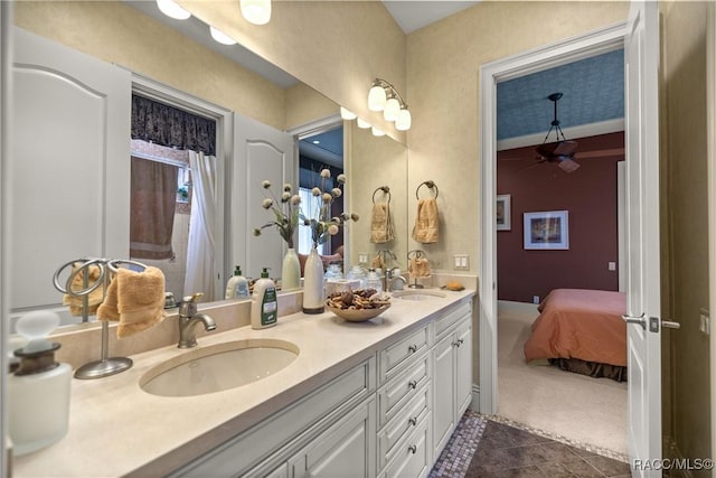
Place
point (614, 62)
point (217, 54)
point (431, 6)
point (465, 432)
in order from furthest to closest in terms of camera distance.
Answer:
point (614, 62)
point (431, 6)
point (465, 432)
point (217, 54)

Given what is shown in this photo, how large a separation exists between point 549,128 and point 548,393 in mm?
3842

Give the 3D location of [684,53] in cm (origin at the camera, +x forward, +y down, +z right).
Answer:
(151, -92, 161)

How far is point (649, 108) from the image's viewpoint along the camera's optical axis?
1.17 meters

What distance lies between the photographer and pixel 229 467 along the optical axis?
0.64 metres

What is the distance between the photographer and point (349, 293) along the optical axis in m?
1.46

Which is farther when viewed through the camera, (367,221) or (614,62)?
(614,62)

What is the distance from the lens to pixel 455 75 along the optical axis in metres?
2.45

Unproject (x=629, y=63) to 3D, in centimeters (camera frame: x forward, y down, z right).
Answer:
(156, -90, 139)

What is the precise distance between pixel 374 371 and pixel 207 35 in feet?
4.92

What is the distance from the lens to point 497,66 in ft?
7.43

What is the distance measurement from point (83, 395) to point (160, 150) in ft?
2.58

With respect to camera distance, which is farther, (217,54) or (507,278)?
(507,278)

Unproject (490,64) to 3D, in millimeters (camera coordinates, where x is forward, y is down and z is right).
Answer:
(2281, -1306, 992)

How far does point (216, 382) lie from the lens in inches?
40.0

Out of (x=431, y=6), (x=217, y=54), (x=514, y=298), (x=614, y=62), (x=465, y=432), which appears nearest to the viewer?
(x=217, y=54)

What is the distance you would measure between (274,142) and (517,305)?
16.4 ft

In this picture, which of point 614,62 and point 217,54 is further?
point 614,62

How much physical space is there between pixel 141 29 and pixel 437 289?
87.3 inches

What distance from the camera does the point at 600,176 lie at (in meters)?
4.48

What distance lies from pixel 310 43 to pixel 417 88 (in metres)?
1.22

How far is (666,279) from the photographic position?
1.66 metres

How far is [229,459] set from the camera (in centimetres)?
63
